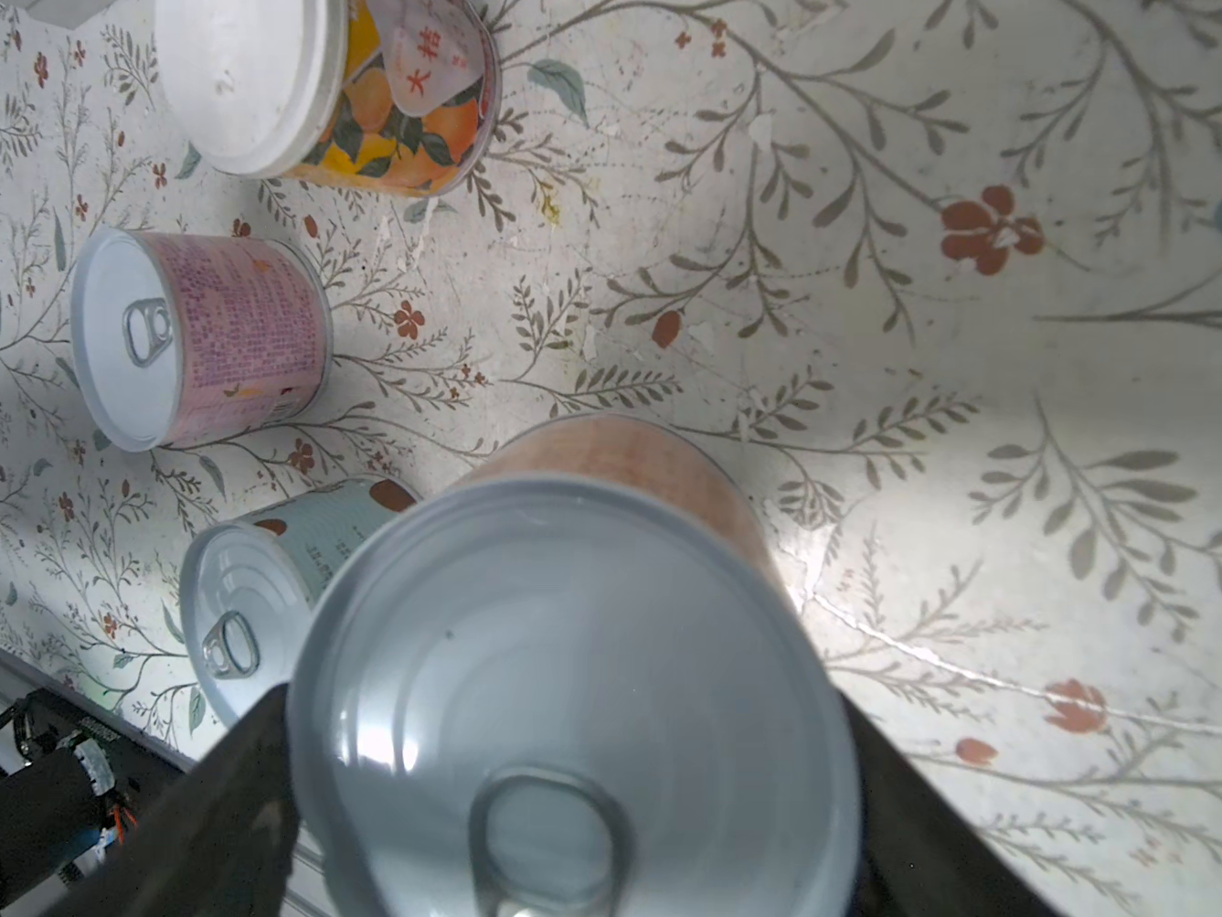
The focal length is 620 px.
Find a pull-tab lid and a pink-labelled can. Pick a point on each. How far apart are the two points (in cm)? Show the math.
Pull-tab lid: at (568, 720), depth ≈ 7.8 cm
Pink-labelled can: at (202, 328), depth ≈ 21.0 cm
Difference across the image ≈ 13.4 cm
Depth difference = 21.0 − 7.8 = 13.2 cm
Straight-line distance = √(difference across the image² + depth difference²) = √(13.4² + 13.2²) = 18.8 cm
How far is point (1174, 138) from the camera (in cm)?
12.3
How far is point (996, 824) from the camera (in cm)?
15.2
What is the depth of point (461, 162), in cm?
19.9
